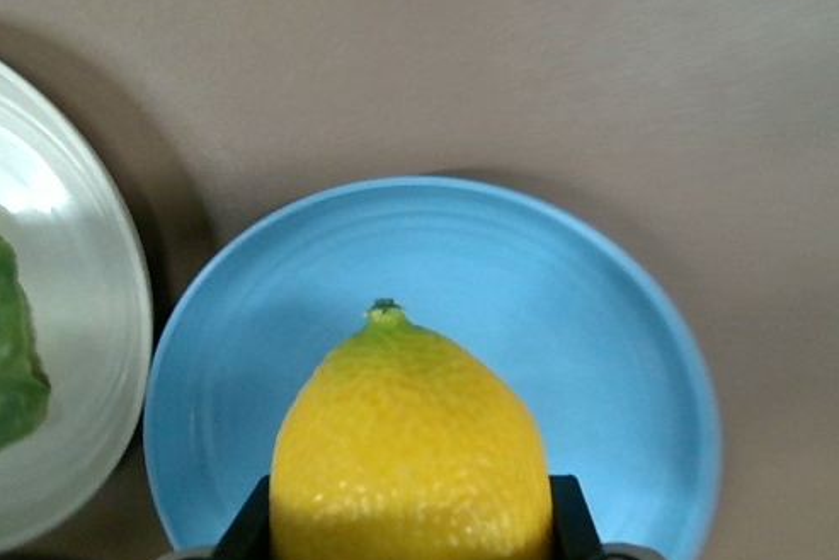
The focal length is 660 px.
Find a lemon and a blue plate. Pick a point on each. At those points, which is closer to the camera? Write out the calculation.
Lemon: pixel (412, 485), depth ~ 11.8 cm
Blue plate: pixel (487, 266), depth ~ 23.1 cm
Comparison: 11.8 < 23.1
Closer to the camera: lemon
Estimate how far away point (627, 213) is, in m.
0.24
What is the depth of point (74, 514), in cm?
27.4
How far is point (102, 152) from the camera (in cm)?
24.3
